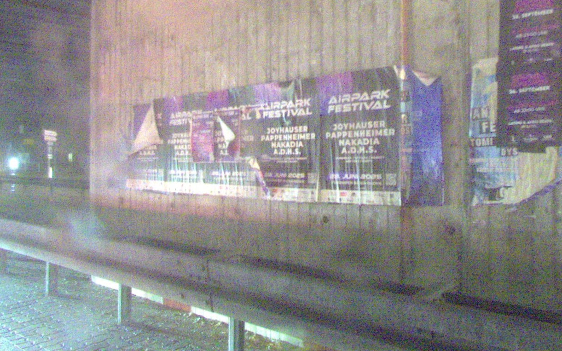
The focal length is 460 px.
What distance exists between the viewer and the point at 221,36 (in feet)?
12.1

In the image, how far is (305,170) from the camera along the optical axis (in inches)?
126

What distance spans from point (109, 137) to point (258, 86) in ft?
6.92

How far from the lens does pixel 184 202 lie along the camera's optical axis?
403 cm

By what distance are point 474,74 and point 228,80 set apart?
1907 millimetres

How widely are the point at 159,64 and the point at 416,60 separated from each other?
8.10 feet

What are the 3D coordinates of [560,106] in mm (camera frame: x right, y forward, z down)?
(1364, 2236, -327)

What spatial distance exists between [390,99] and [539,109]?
32.2 inches

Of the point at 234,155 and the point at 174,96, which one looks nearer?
the point at 234,155

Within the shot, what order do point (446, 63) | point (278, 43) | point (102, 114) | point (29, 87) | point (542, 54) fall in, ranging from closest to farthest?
point (542, 54), point (446, 63), point (278, 43), point (102, 114), point (29, 87)

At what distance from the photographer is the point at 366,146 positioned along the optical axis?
114 inches

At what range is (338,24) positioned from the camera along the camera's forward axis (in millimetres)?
3021

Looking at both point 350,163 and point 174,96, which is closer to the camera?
point 350,163

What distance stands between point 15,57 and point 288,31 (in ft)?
51.8

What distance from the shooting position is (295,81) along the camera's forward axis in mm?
3209

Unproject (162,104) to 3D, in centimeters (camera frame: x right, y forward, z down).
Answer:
(-111, 424, -64)

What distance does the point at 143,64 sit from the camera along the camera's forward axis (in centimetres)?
438

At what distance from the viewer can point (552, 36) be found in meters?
2.24

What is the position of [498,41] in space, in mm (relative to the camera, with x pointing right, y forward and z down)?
(1141, 2388, -687)

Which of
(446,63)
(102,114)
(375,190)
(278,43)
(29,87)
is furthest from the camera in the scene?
(29,87)

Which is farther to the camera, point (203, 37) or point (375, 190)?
point (203, 37)

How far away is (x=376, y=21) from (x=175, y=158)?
83.5 inches

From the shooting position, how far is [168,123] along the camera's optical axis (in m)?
4.15
